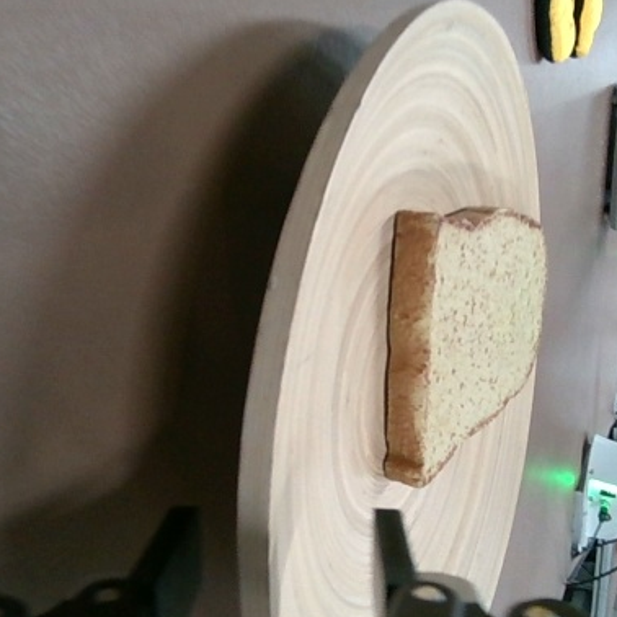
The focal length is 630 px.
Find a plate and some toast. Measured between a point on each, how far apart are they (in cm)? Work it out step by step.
Plate: pixel (451, 126), depth: about 26.8 cm
Toast: pixel (475, 340), depth: about 30.2 cm
Offset across the image: about 9.3 cm
Depth offset = 30.2 - 26.8 = 3.4 cm
Distance = sqrt(offset across the image^2 + depth offset^2) = sqrt(9.3^2 + 3.4^2) = 9.9 cm
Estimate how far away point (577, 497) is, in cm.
111.9
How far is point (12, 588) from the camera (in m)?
0.14
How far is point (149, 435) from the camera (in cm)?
17.0
